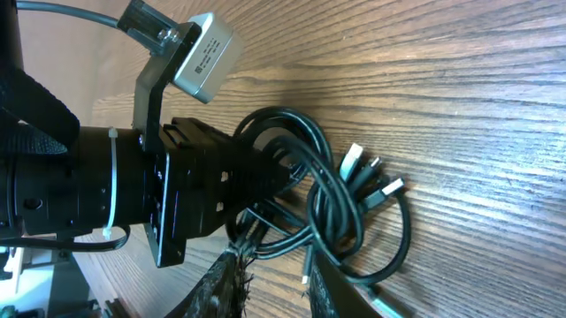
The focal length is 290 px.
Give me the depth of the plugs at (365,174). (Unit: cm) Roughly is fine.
I'd say 18 centimeters.

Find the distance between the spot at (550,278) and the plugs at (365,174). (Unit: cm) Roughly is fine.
Estimated: 10 centimeters.

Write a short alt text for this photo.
A black robotic gripper reaches toward a tangle of black cables on a wood-grain surface.

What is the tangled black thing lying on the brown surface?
A bundle of cables

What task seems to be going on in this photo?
Picking up or sorting cables

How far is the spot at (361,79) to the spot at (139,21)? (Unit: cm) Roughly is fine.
14 centimeters or so.

